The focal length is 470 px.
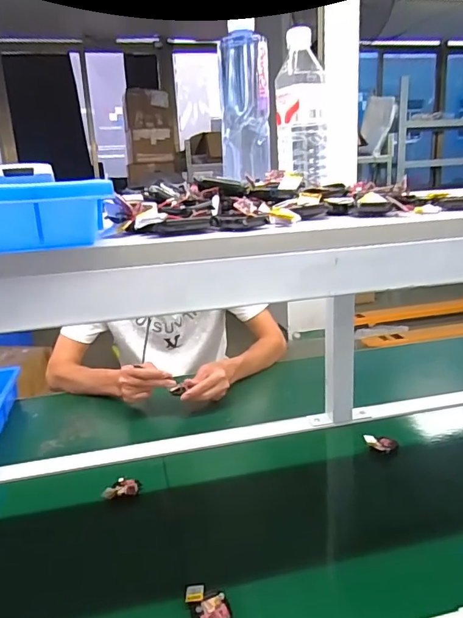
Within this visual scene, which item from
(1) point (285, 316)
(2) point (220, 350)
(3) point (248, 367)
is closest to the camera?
(3) point (248, 367)

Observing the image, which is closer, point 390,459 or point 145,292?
point 145,292

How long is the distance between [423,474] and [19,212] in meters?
0.667

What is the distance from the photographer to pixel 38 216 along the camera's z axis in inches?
12.27

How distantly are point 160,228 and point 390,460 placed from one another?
23.25 inches

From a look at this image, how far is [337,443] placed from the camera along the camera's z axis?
2.946 ft

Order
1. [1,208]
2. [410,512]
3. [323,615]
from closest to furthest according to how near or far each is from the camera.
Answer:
[1,208] → [323,615] → [410,512]

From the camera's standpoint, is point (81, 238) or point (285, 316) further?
point (285, 316)

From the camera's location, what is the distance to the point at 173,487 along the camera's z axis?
0.715 m

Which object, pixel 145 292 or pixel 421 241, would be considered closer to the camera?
pixel 145 292

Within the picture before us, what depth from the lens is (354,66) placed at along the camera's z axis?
2.361 ft

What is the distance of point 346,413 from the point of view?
0.864 metres

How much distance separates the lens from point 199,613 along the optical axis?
1.671 feet

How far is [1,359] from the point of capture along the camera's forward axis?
2.371 m

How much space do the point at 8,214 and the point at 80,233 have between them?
0.152 feet

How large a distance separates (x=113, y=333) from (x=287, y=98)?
28.77 inches

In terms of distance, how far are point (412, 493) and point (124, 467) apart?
17.94 inches

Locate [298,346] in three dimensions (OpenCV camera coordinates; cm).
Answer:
(38.1, 21.4, 270.9)

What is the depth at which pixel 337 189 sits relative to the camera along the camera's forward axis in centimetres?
45.4

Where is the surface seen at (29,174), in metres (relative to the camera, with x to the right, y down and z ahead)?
(-0.167, -0.111, 0.393)

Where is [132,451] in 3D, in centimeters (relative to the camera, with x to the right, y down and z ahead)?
(-17.3, 25.0, 82.9)

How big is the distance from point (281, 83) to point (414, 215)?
1.062 feet

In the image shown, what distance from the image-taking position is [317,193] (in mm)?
454
